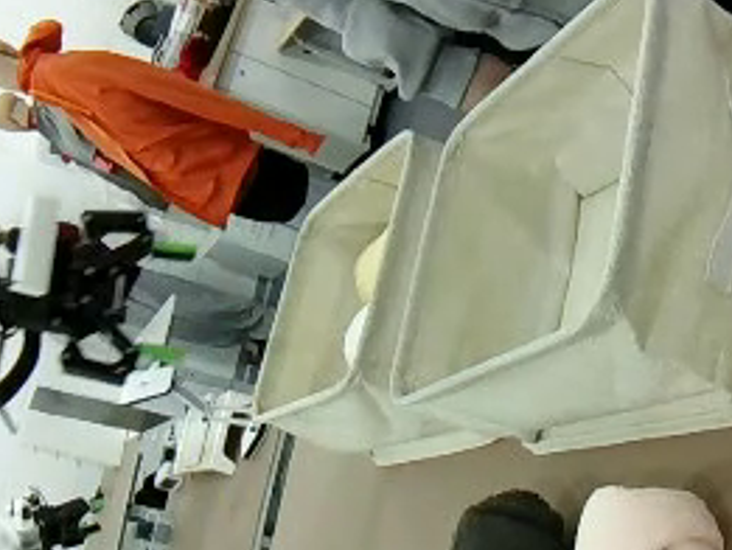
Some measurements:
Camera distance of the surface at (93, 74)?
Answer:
270.7 centimetres
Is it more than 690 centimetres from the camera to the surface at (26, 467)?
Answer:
no
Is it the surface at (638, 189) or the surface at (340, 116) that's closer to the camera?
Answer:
the surface at (638, 189)
